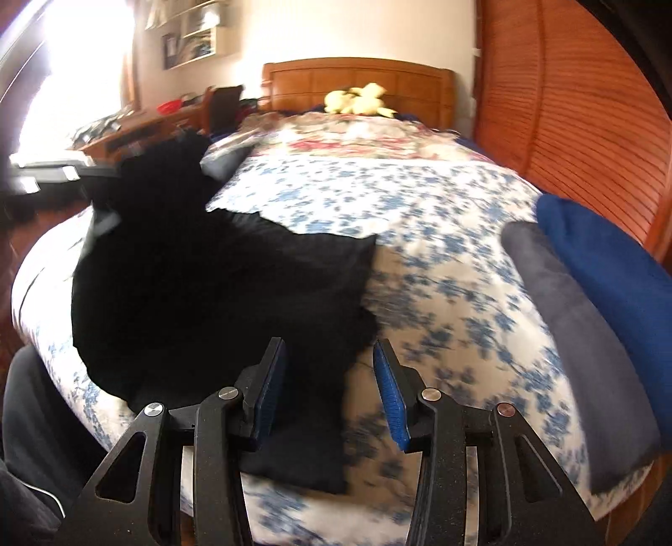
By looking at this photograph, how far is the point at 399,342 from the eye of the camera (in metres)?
0.24

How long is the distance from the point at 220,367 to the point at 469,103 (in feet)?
7.31

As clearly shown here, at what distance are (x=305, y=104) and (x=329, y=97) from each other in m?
0.26

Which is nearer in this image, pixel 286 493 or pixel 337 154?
pixel 286 493

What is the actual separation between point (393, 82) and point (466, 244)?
1.71m

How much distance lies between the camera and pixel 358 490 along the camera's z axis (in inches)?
4.99

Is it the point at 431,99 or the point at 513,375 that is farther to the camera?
the point at 431,99

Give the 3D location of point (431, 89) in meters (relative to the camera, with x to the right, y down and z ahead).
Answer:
(0.746, -1.367, 1.389)

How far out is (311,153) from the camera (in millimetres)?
862

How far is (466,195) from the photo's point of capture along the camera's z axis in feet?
1.78

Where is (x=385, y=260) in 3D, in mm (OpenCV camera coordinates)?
(81, -26, 360)

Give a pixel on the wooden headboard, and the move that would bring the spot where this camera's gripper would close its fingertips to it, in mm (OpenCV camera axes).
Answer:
(357,72), offset (211, -1537, 1298)

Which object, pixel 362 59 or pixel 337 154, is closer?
pixel 337 154

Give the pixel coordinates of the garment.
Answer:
(219,294)

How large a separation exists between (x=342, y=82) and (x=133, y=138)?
4.852 feet

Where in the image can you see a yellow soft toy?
[357,101]

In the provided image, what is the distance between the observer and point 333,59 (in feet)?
4.61

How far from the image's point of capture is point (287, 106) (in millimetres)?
1635

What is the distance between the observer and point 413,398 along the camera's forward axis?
72 mm

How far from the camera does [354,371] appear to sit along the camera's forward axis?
207 mm
